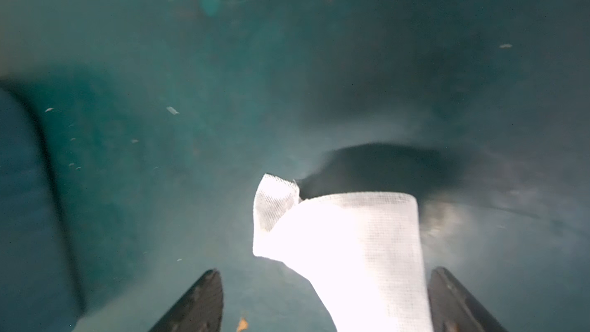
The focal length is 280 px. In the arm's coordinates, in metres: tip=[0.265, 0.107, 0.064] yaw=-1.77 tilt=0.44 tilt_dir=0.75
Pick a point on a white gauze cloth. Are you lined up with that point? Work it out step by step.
White gauze cloth: at (346, 268)
Going straight down, the gripper lands at: (341, 247)
Gap right in the picture ≈ 0.003 m
Gap up in the picture ≈ -0.008 m
Picture right, in the arm's axes = (cos(yaw), sin(yaw)) = (cos(-1.77), sin(-1.77)) = (-0.198, -0.980)
Picture up, in the arm's axes = (-sin(yaw), cos(yaw)) = (0.980, -0.198)
Move = gap right × picture right + gap up × picture up = 0.003 × (-0.198, -0.980) + (-0.008) × (0.980, -0.198) = (-0.008, -0.001) m
Goal = tip + move = (0.265, 0.107) + (-0.008, -0.001) = (0.257, 0.106) m
Length of the move = √((-0.008)² + (-0.001)²) = 0.008 m
Lined up (within 0.02 m)? 0.008 < 0.02, so yes
